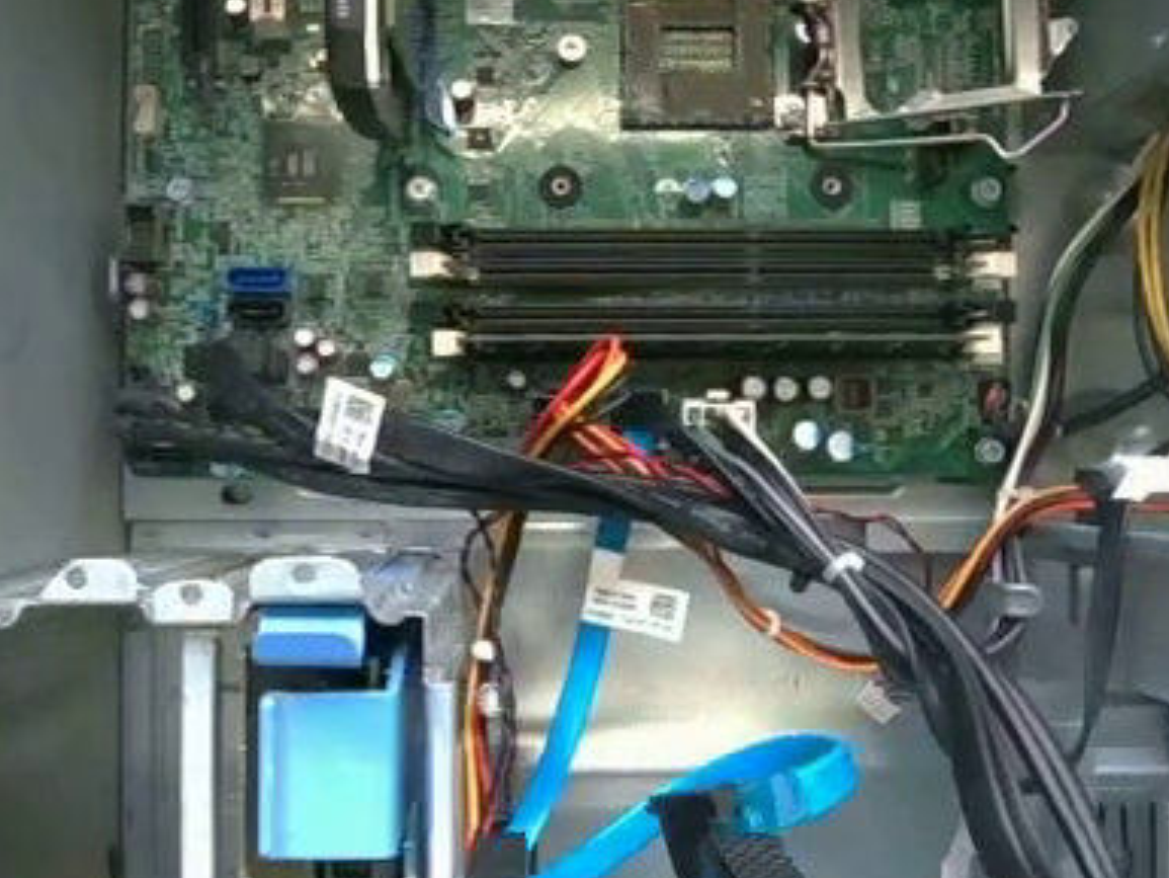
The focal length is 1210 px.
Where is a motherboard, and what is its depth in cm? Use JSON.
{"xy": [572, 16], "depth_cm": 33.4}
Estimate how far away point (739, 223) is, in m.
0.333
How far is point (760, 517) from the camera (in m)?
0.275
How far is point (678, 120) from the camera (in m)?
0.331
